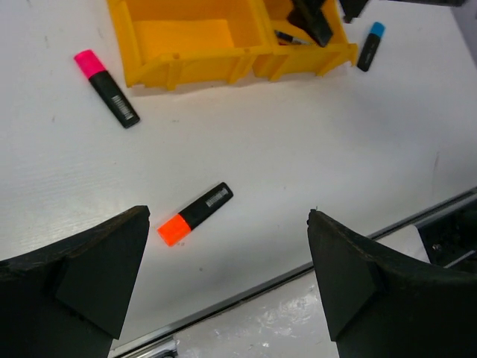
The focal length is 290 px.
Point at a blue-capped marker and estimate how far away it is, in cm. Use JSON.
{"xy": [373, 40], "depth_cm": 52.0}
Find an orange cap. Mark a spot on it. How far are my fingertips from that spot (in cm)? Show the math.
Where the fingertips would meet: at (226, 214), depth ≈ 14.9 cm
Orange cap: at (176, 229), depth ≈ 34.8 cm
Forward = object depth − fingertip depth = 34.8 − 14.9 = 19.9 cm
Right of the fingertips ≈ -6.8 cm
Down from the fingertips ≈ 4.0 cm
Total distance = √(forward² + right² + down²) = √(19.9² + (-6.8)² + 4.0²) = 21.4 cm
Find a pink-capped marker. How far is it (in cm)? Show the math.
Position in the image: (95, 71)
Edge pixels: (81, 52), (133, 124)
Apparent size = √((133 − 81)² + (124 − 52)²) = 89 px
True size ≈ 10.7 cm
Depth = focal length × true size ÷ apparent size = 290 × 10.7 ÷ 89 = 34.9 cm
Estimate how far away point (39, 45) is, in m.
0.36
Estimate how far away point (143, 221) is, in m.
0.14
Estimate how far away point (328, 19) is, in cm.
47.7
